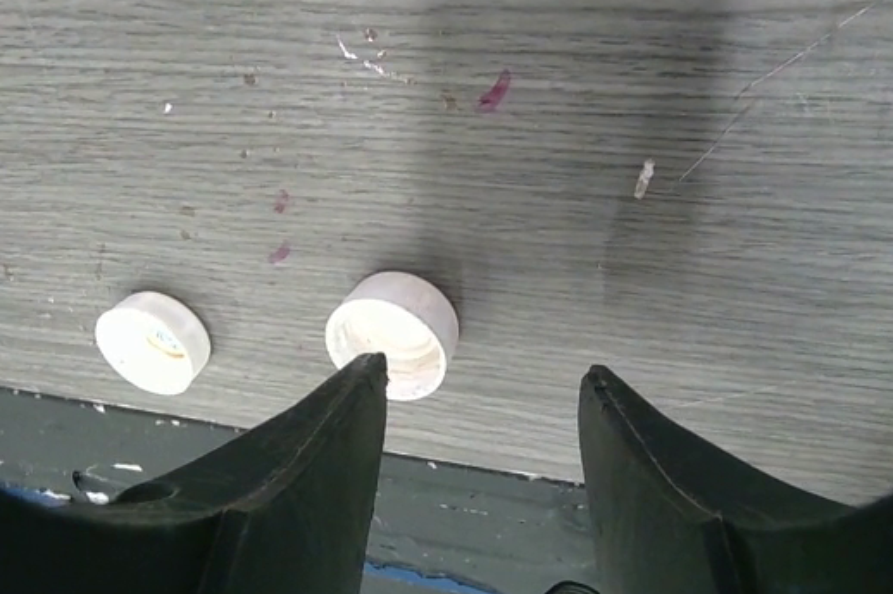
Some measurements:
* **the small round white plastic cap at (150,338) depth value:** 19 centimeters.
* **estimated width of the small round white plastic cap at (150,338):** 3 centimeters.
